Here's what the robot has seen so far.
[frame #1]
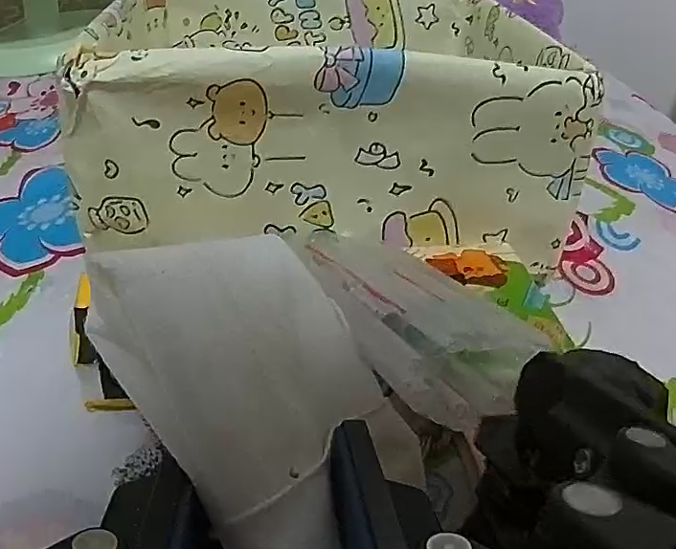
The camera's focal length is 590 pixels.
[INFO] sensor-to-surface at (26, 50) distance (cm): 44.5
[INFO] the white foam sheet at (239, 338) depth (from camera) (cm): 10.8
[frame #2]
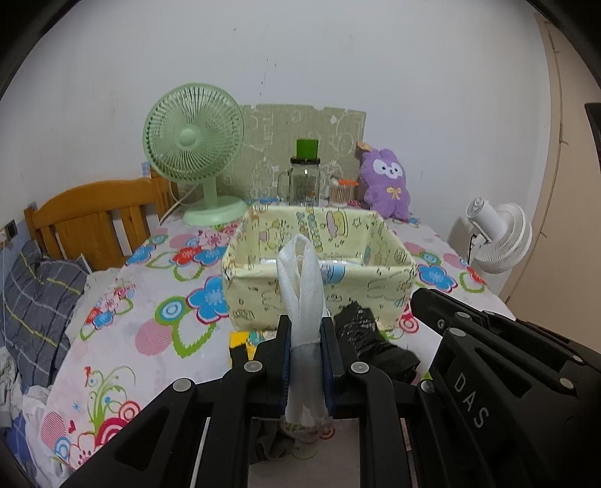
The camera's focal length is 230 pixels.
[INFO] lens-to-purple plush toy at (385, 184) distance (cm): 55.5
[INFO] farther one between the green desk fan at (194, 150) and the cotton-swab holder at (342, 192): cotton-swab holder
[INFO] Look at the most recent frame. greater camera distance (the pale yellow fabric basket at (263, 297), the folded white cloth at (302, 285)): pale yellow fabric basket
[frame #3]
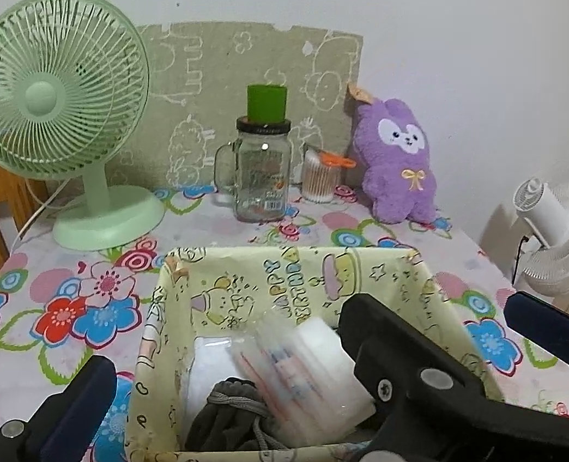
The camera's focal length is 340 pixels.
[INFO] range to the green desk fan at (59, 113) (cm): 26.0
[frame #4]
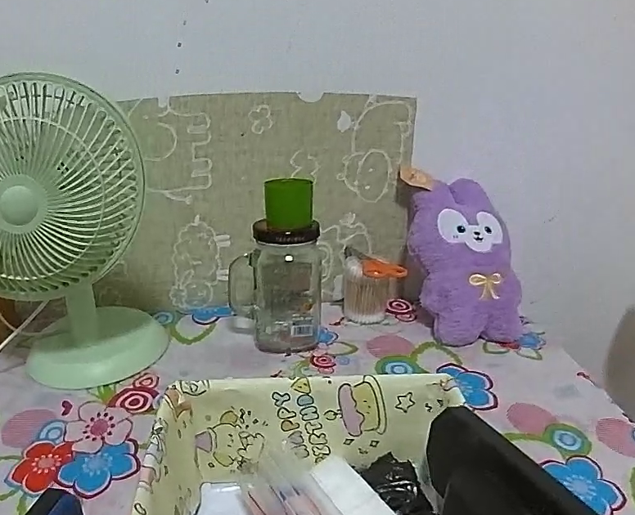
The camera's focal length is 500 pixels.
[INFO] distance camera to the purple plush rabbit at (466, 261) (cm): 58.7
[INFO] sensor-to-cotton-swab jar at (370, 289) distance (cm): 61.7
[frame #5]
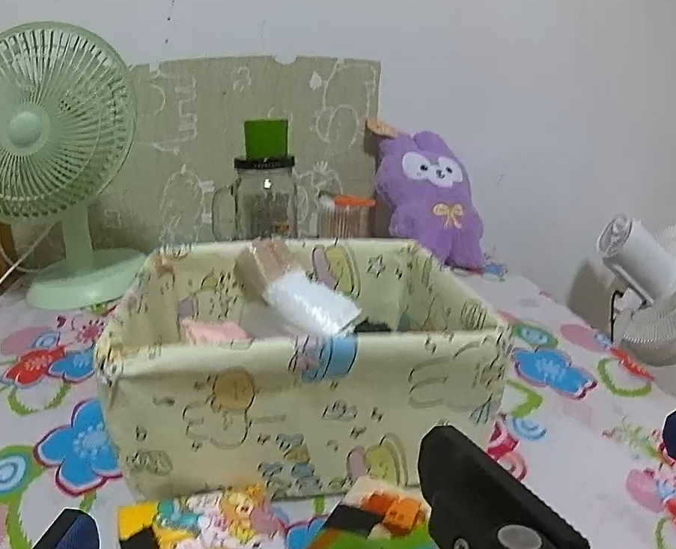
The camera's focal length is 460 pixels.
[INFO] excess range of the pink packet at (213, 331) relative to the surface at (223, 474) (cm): 7.1
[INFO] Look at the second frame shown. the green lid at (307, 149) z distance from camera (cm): 48.7
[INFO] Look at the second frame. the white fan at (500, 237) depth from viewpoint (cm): 58.8
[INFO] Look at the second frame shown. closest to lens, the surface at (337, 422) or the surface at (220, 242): surface at (337, 422)
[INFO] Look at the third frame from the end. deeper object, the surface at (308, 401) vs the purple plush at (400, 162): purple plush at (400, 162)
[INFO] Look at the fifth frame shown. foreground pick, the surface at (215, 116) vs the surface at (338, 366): surface at (338, 366)
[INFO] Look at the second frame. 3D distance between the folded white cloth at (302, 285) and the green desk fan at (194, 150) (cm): 40.7
